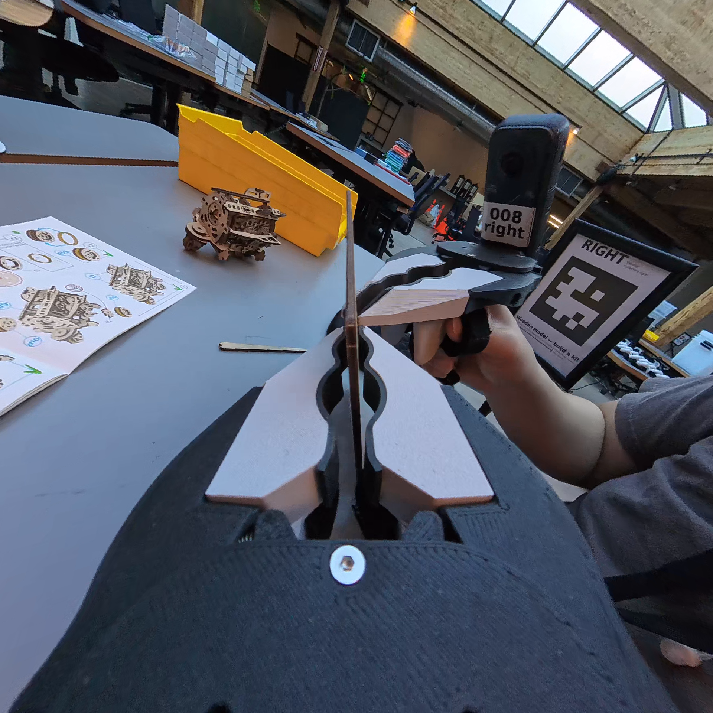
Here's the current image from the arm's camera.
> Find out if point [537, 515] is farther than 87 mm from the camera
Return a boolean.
False
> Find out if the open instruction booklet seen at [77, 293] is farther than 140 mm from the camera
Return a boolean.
True
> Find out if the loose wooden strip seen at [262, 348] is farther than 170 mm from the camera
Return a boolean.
True
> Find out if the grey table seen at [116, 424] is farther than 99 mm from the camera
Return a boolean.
True
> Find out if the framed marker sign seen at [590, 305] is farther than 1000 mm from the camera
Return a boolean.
False
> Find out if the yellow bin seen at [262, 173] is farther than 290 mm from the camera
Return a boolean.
True
